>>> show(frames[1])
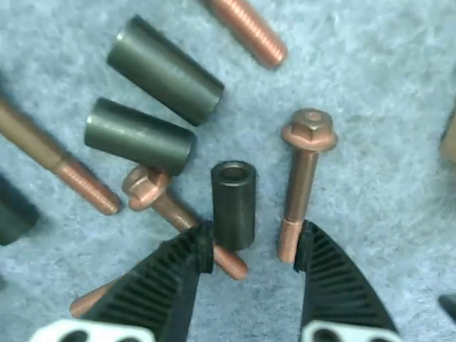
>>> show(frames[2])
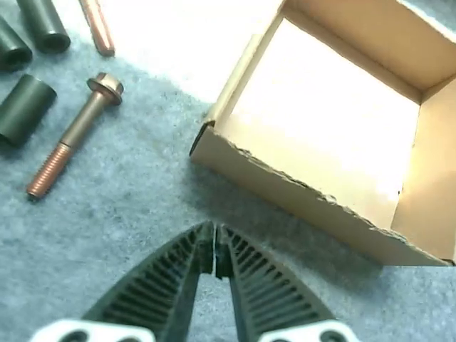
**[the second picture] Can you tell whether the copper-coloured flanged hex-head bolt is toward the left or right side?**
left

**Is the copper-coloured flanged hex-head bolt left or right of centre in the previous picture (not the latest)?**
right

